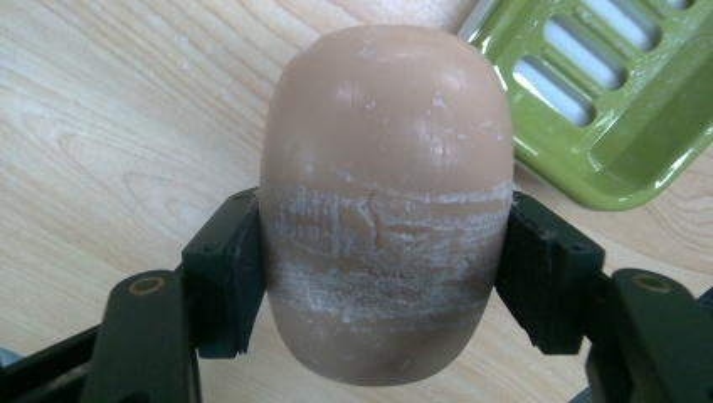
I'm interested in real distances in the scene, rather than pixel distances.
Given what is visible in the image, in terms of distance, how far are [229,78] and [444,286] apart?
0.123 metres

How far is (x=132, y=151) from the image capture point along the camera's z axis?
160mm

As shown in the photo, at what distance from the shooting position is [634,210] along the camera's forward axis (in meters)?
0.177

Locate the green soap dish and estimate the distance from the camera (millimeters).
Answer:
(606, 101), 148 millimeters

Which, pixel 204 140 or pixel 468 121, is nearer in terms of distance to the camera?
pixel 468 121

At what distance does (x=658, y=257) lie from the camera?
0.186 metres

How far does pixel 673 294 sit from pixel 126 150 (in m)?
0.187

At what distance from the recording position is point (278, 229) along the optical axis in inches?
3.00

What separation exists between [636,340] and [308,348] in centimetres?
6.2

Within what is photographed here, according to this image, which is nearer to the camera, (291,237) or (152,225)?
(291,237)

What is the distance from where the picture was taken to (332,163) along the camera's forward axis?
6.6cm

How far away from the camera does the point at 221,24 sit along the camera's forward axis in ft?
0.469

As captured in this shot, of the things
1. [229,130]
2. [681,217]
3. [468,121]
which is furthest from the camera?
[681,217]

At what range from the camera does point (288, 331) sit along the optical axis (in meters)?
0.085

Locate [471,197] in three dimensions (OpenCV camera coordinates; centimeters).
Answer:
(2.2, -0.1, 7.0)

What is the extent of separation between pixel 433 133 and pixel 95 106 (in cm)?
15.4

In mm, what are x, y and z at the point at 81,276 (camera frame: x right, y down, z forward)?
(-137, 38, 181)

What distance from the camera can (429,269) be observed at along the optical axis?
0.073 m
